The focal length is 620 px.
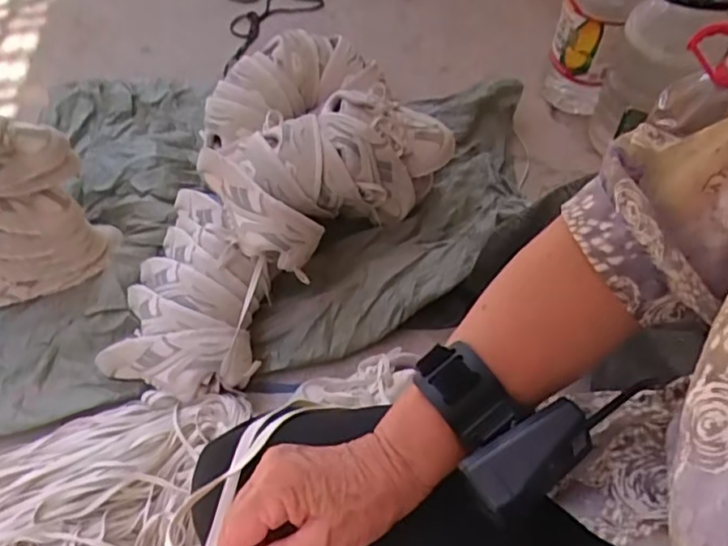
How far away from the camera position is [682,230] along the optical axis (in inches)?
11.52

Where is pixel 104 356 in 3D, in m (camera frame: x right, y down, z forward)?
(-0.371, 0.119, 0.883)

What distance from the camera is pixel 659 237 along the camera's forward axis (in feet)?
0.951

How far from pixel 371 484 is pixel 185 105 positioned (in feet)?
3.877

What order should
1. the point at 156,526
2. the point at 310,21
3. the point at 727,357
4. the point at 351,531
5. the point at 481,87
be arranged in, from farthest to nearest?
the point at 310,21, the point at 481,87, the point at 156,526, the point at 351,531, the point at 727,357

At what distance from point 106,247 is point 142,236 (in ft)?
0.242

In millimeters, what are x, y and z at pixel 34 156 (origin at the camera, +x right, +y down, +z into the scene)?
(-493, -174, 923)

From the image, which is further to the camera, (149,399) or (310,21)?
(310,21)

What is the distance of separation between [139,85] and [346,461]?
119.3 centimetres

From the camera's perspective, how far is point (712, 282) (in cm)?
29.2

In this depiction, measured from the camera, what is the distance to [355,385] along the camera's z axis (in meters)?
0.771

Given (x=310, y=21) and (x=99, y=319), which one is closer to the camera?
(x=99, y=319)

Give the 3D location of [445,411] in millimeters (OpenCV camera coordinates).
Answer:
(43, 73, 326)

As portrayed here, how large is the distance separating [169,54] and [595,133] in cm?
99.0

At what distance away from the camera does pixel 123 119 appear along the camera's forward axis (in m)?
1.240

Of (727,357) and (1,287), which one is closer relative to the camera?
(727,357)

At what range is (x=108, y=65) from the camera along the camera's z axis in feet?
4.365

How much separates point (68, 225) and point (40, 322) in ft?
0.542

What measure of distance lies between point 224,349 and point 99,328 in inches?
9.91

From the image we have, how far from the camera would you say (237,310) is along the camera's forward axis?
0.876 m

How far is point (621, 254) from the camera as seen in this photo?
0.312 metres

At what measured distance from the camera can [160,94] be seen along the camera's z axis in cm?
128.1

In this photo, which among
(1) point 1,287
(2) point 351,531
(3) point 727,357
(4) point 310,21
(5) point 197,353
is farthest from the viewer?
(4) point 310,21
